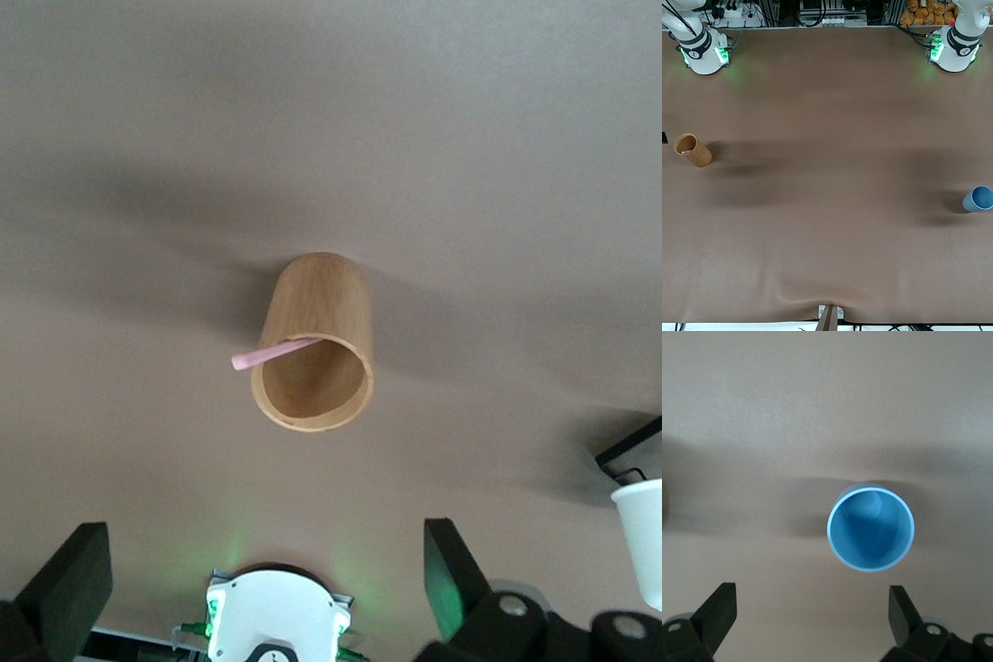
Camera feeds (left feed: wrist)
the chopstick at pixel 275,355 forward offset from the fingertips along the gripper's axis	17.5 cm
